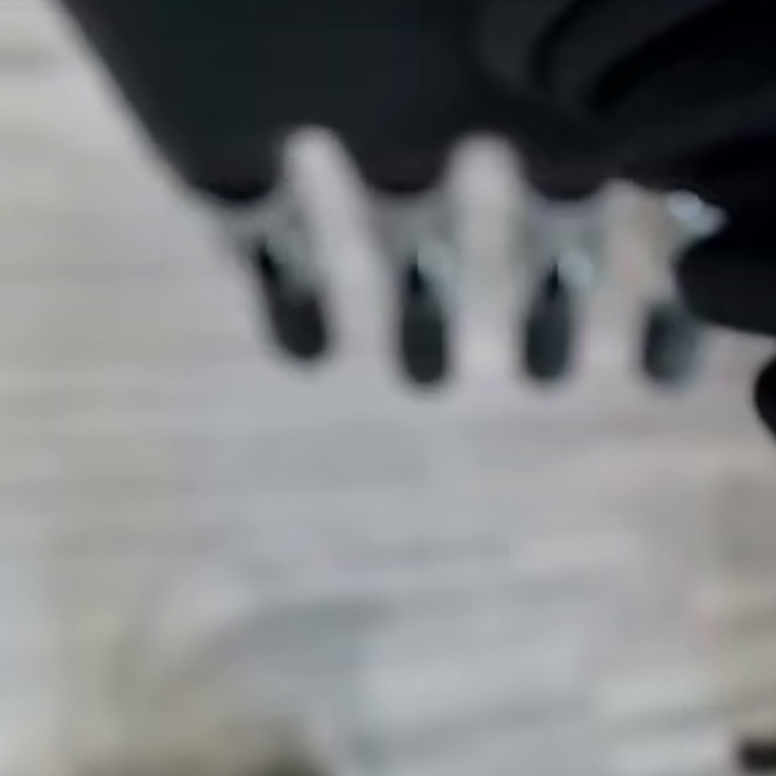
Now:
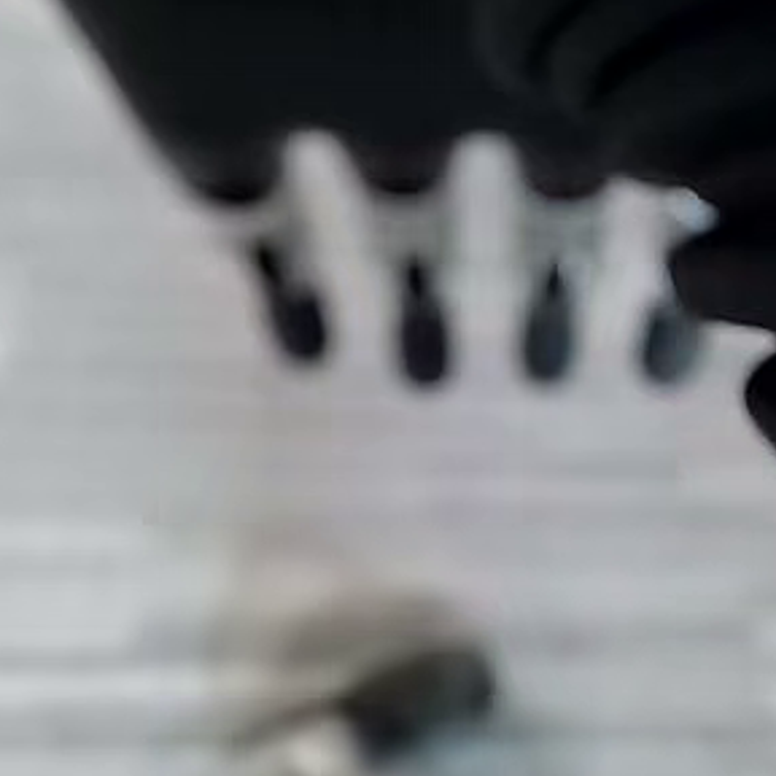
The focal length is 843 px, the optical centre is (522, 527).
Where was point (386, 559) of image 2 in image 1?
[203, 689]
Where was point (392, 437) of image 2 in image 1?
[198, 556]
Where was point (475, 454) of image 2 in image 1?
[292, 562]
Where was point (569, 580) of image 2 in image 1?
[403, 683]
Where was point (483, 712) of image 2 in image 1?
out of view
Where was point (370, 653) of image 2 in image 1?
out of view
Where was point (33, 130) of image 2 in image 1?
out of view
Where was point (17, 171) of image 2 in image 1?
out of view
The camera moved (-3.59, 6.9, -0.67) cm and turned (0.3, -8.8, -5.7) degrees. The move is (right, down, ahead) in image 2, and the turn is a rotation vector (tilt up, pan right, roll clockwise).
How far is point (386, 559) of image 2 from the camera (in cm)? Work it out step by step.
In image 1: (203, 689)
Lens distortion: small
Corrected for the turn = (203, 689) rotated by (-0.3, 8.8, 5.7) degrees = (330, 661)
Disparity in y = 661 - 559 = 102 px
Pixels from centre = 661 - 527 = 134 px
Depth = (focal length × move down - pixels from centre × move ahead) / disparity = (843 × 6.9 - 134 × (-0.67)) / 102 = (5816.7 - (-89.78)) / 102 = 5906.48 / 102 = 57.9 cm
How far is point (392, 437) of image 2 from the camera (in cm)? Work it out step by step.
In image 1: (198, 556)
Lens distortion: small
Corrected for the turn = (198, 556) rotated by (-0.3, 8.8, 5.7) degrees = (338, 534)
Disparity in y = 534 - 437 = 97 px
Pixels from centre = 534 - 527 = 7 px
Depth = (focal length × move down - pixels from centre × move ahead) / disparity = (843 × 6.9 - 7 × (-0.67)) / 97 = (5816.7 - (-4.69)) / 97 = 5821.39 / 97 = 60.0 cm
